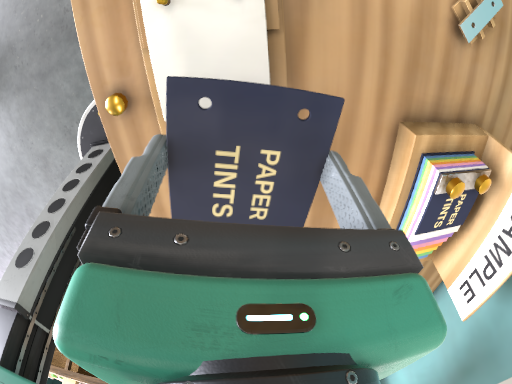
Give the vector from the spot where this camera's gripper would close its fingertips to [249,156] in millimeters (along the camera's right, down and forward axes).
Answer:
(2, 2, -8)

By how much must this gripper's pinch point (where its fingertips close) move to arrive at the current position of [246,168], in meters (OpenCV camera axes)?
(0.000, 0.009, -0.003)

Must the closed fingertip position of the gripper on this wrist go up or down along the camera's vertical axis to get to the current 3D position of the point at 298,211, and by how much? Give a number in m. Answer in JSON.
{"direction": "down", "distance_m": 0.038}

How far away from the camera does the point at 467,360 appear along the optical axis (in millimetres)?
427

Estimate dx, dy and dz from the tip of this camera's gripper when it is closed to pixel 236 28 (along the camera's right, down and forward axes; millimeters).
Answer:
(-10, -108, 16)

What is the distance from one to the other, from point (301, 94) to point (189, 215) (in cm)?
11.2

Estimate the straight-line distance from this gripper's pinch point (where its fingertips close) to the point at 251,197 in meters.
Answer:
0.030

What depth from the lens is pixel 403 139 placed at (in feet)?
0.936

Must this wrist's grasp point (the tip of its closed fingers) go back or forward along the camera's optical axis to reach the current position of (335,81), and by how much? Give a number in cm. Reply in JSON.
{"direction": "forward", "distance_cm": 9.4}

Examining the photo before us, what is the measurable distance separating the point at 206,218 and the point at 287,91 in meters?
0.104

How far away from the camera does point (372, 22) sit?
0.702 feet

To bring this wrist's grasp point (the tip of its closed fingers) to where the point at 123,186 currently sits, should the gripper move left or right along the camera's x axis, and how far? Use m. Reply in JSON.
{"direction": "left", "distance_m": 0.053}

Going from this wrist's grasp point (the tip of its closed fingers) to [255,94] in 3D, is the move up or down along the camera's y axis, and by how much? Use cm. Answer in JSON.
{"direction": "up", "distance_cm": 2.8}

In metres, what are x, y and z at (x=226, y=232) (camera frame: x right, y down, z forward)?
(-0.009, 0.012, 0.076)

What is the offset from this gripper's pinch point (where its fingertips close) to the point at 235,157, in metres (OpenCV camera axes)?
(-0.007, 0.003, -0.009)

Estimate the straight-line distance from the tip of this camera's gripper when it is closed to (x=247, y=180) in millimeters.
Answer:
17

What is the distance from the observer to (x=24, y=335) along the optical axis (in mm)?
319

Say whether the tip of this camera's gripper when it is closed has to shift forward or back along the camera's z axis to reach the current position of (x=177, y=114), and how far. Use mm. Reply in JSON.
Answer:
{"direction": "back", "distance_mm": 28}

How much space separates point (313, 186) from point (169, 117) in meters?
0.102

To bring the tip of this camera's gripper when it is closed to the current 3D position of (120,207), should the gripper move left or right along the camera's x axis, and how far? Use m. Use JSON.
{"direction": "left", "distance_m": 0.049}
